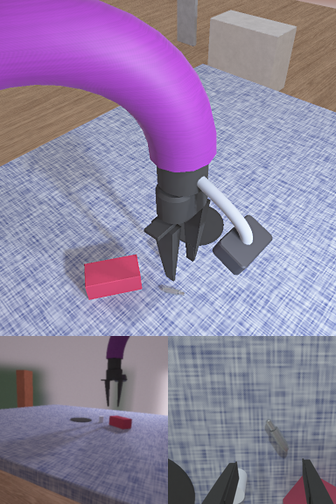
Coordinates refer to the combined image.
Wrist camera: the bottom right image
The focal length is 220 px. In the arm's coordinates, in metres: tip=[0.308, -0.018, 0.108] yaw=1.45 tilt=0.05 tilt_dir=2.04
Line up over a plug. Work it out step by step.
Plug: pixel (277, 435)
Where the gripper would land: (269, 428)
Error right in the image: about 0.007 m
Error up in the image: about -0.007 m
Image right, in the arm's axes = (cos(yaw), sin(yaw)) = (cos(1.45), sin(1.45)) = (0.121, 0.993)
Image up, in the arm's axes = (-sin(yaw), cos(yaw)) = (-0.993, 0.121)
Move = error right * image right + error up * image up = 0.007 * (0.121, 0.993) + (-0.007) * (-0.993, 0.121) = (0.008, 0.006) m
New position = tip + move = (0.308, -0.018) + (0.008, 0.006) = (0.316, -0.012) m
Distance to move = sqrt(0.008^2 + 0.006^2) = 0.010 m
Lined up already (within 0.02 m)? 0.010 < 0.02, so yes
